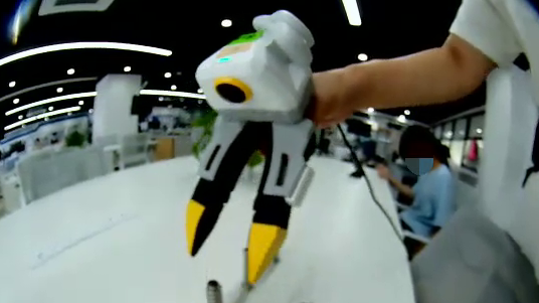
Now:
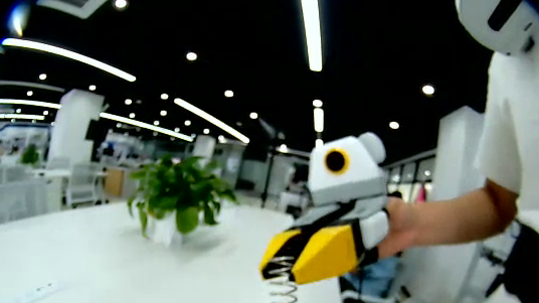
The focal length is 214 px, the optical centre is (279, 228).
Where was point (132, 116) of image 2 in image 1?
[173, 88]
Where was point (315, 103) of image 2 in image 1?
[360, 57]
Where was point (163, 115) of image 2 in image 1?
hidden
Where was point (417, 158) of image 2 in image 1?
[467, 114]
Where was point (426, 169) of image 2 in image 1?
[478, 127]
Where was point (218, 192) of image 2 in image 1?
hidden
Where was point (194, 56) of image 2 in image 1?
[229, 23]
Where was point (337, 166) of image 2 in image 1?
moved
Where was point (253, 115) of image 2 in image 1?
hidden
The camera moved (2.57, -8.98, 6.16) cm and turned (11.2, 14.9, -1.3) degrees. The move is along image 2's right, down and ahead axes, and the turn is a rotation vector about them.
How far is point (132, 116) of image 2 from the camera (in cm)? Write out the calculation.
In image 1: (173, 88)
Lens distortion: too large to triangulate
Depth by eye ≈ 430.8 cm
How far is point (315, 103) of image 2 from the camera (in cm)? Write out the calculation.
In image 1: (360, 57)
Lens distortion: too large to triangulate
Depth by eye ≈ 373.8 cm
